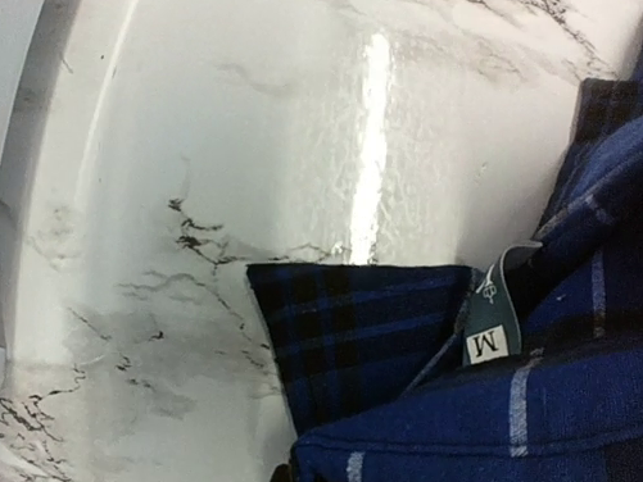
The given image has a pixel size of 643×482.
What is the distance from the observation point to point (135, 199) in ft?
0.347

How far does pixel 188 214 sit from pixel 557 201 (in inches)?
3.99

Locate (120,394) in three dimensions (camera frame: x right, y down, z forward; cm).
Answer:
(-5.6, 4.3, 10.7)

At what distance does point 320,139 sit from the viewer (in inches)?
4.30

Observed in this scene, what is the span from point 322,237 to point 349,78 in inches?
1.68

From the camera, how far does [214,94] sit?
10.6cm

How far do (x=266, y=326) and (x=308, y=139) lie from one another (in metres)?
0.049

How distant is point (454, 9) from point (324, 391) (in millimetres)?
113

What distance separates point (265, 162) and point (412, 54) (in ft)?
0.165

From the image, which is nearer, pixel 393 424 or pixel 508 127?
pixel 393 424

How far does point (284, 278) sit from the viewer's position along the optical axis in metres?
0.109

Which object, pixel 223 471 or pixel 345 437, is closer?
pixel 345 437

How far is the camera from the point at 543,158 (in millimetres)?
114

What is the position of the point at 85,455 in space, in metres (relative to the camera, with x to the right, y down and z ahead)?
(-0.072, 0.065, 0.107)

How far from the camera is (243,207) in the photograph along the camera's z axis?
0.355ft

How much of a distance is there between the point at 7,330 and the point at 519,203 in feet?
0.507

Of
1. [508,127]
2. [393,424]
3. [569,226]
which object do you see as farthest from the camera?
[508,127]

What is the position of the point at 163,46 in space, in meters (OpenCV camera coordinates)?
(-0.042, -0.053, 0.105)

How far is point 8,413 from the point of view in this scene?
10.5cm

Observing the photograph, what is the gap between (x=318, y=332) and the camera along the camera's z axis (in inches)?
4.28

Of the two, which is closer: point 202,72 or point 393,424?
point 393,424

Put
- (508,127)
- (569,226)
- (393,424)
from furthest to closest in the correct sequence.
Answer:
(508,127) > (569,226) > (393,424)

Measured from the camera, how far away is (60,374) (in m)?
0.106
